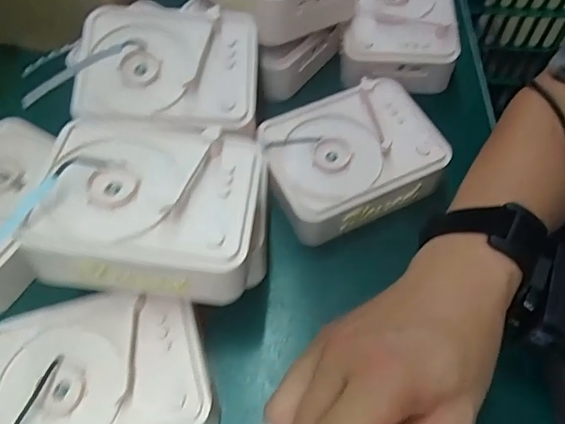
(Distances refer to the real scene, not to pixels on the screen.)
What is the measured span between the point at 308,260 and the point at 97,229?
0.157 metres

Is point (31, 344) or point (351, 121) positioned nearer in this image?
point (31, 344)

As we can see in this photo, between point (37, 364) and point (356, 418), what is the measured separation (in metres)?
0.196

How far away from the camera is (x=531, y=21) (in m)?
0.615

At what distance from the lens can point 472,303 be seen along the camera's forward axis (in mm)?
235

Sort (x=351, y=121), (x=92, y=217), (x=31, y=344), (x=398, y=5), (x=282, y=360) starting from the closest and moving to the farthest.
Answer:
(x=92, y=217) < (x=31, y=344) < (x=282, y=360) < (x=351, y=121) < (x=398, y=5)

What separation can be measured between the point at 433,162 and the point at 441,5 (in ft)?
0.515

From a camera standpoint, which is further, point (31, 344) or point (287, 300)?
point (287, 300)

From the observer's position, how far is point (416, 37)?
0.415 meters

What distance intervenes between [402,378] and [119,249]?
156 mm

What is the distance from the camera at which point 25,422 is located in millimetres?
276

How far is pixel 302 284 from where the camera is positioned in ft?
1.172

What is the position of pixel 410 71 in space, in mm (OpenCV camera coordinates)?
(108, -119, 416)

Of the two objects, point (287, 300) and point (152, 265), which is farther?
point (287, 300)

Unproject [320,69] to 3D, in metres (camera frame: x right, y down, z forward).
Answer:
(0.035, -0.130, 0.448)

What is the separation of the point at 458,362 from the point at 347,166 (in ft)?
0.561

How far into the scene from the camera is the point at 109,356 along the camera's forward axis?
0.294 meters

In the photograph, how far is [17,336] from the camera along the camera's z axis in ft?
0.982

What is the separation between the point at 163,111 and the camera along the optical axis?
1.115 ft

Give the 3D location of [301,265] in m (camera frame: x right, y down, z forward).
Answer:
(0.014, 0.040, 0.361)

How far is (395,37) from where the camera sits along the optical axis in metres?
0.421

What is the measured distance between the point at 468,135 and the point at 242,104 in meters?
0.211

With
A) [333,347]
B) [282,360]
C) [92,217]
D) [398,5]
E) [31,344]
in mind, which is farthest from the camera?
[398,5]
